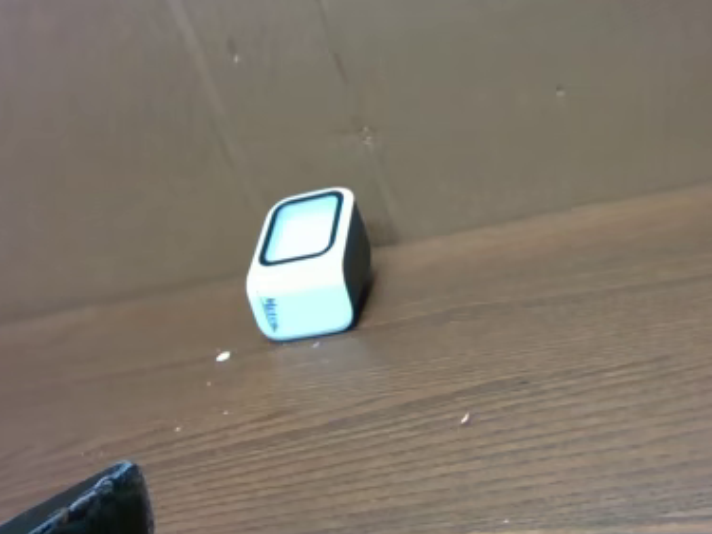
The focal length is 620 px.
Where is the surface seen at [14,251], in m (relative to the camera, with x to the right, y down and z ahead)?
(-0.409, -0.018, 0.809)

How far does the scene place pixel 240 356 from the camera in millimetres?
558

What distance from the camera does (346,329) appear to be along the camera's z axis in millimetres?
533

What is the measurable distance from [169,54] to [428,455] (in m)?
0.477

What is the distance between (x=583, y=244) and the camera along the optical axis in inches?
20.69

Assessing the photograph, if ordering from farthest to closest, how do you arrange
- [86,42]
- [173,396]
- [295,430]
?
[86,42] > [173,396] > [295,430]

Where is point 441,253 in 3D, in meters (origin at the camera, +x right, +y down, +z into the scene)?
(0.086, -0.013, 0.603)

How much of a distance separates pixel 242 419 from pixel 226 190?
0.985 feet

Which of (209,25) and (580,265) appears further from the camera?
(209,25)

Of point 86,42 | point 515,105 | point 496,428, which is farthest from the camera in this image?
point 86,42

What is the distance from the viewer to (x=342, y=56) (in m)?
0.592

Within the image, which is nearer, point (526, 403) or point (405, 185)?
point (526, 403)

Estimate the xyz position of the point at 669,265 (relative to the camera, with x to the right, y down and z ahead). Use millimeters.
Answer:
(244, -2, 450)

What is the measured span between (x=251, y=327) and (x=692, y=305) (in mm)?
387

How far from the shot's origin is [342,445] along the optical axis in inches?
15.79

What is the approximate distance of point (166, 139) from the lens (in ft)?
2.239

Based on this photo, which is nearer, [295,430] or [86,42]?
[295,430]

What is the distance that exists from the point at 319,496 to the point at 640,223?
36.1cm

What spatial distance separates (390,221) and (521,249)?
15.6 cm

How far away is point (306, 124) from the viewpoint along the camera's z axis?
632 mm

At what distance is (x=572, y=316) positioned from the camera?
17.17 inches

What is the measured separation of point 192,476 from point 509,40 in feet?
1.440

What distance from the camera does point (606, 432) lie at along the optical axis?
0.328m
